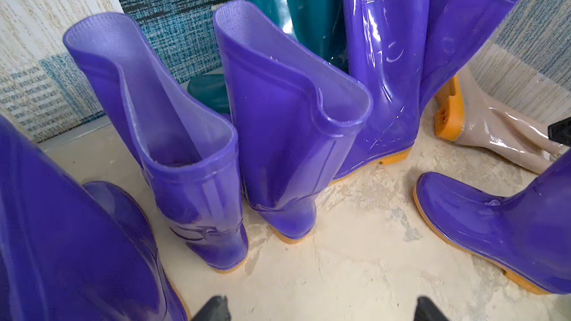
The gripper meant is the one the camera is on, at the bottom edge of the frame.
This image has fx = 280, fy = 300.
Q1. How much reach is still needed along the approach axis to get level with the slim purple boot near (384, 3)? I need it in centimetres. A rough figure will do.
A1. That'd be 37 centimetres.

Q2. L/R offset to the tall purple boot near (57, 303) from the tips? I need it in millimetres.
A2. Something like 122 millimetres to the left.

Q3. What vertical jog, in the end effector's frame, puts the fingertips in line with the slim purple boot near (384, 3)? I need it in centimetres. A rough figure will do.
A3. Move the gripper 8 centimetres up.

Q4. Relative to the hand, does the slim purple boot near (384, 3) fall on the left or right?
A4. Right, judging by the image.

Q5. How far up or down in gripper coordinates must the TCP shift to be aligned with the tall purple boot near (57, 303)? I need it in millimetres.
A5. The gripper should go 29 millimetres down.

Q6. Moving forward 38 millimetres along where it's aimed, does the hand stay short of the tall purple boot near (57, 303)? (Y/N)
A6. N

